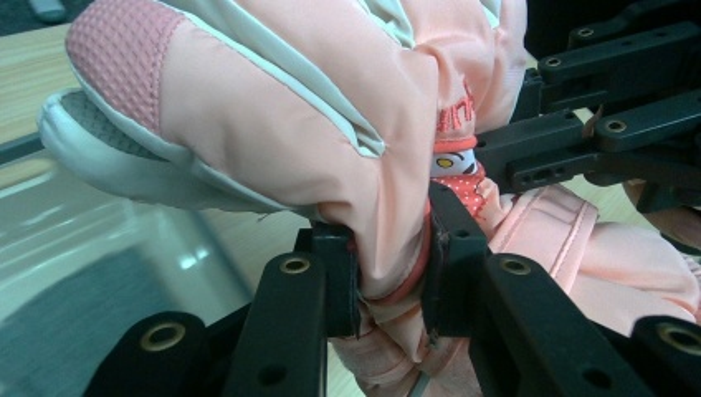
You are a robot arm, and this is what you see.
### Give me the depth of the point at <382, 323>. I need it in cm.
9.6 centimetres.

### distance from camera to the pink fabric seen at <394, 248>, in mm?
83 millimetres.

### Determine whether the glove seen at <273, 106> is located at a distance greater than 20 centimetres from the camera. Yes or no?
No.

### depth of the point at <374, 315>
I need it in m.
0.095 metres.

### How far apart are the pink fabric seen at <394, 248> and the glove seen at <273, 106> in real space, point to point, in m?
0.041 metres.

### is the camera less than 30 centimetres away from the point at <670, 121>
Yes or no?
Yes.

